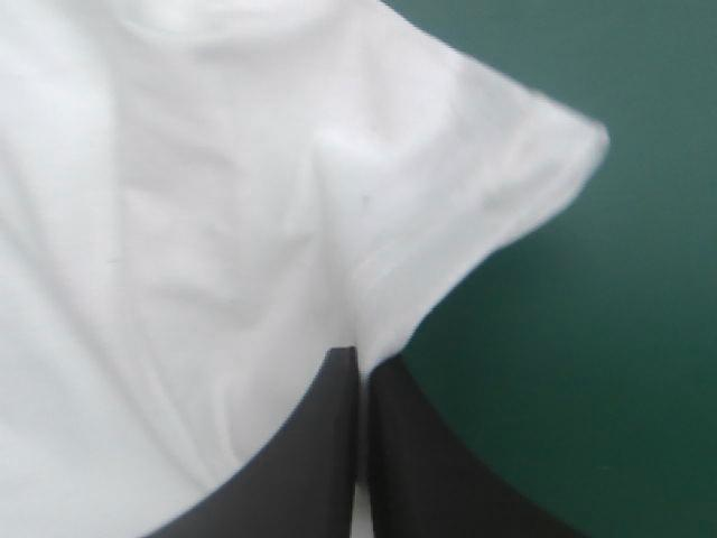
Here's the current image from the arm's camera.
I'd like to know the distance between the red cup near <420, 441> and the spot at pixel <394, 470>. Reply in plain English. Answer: The camera can't see the red cup from here.
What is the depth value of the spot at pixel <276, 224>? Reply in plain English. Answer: Estimated at 18.0 centimetres.
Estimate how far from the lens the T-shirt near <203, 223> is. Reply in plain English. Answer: 18.3 centimetres.
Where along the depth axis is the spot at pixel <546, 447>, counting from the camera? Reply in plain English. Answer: I'd estimate 18.9 centimetres.
